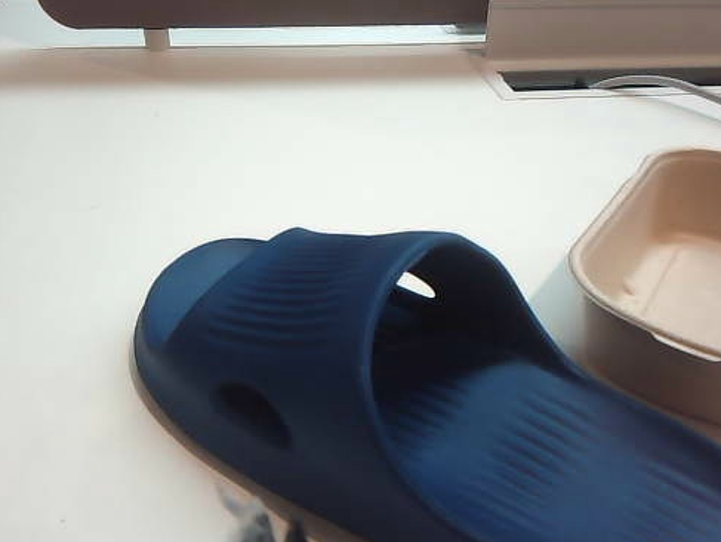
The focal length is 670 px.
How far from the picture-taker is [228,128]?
517mm

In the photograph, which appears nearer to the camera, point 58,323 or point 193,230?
point 58,323

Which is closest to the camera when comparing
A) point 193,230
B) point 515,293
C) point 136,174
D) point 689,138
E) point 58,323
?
point 515,293

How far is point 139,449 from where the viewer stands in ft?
0.861

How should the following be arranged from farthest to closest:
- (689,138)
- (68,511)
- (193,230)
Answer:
(689,138), (193,230), (68,511)

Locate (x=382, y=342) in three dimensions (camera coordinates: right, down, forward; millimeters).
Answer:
(9, 30, 284)

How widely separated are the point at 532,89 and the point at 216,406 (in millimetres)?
462

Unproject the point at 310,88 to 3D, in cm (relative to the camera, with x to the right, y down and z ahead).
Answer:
(-4.4, -16.1, 59.1)

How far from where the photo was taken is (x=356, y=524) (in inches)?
8.88

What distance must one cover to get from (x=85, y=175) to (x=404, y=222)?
218mm

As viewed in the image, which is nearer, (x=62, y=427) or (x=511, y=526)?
(x=511, y=526)

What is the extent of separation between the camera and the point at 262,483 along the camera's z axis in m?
0.246

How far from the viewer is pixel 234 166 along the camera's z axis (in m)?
0.465

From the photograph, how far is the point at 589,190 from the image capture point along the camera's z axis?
45.1cm

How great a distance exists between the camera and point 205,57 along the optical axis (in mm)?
652

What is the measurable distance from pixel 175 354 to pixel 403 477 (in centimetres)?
10.8

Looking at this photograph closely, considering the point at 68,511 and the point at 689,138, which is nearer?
the point at 68,511

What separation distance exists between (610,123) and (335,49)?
286mm

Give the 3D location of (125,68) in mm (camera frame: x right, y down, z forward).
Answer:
(-218, -187, 619)

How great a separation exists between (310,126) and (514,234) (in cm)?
20.0

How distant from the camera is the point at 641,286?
1.170ft

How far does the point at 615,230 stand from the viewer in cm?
33.4

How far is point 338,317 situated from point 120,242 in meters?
0.209
